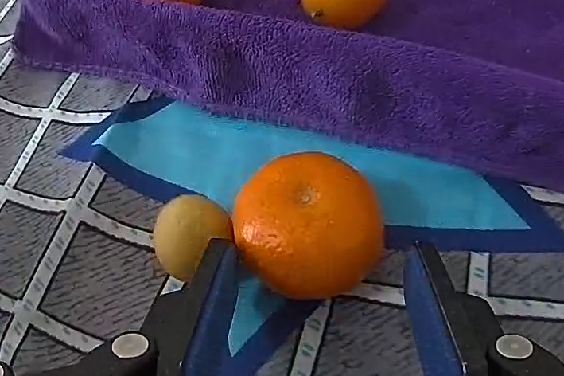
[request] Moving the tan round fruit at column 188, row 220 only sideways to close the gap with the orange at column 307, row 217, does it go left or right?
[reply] right
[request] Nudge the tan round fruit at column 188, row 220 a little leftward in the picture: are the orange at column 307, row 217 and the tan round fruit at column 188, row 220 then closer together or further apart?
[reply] further apart
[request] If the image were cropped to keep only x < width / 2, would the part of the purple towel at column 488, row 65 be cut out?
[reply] yes
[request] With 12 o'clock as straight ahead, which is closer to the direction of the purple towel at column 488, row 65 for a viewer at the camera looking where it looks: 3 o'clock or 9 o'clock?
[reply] 3 o'clock
